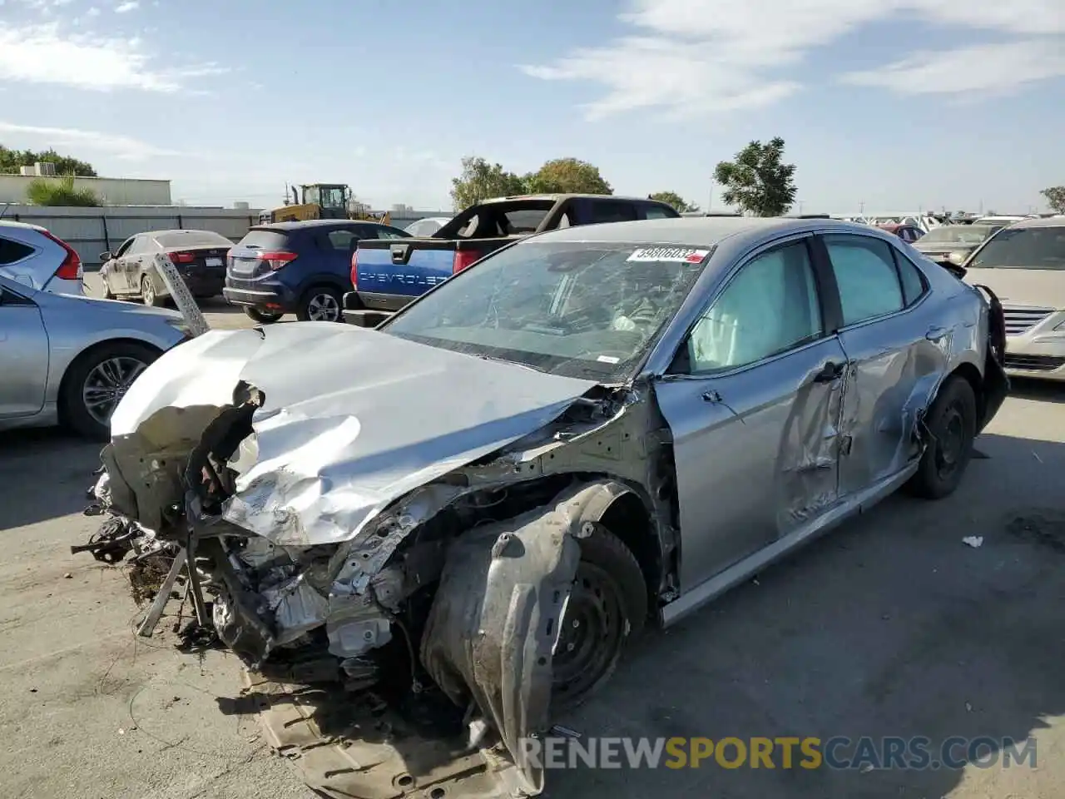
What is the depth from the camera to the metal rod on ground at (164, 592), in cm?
308.4
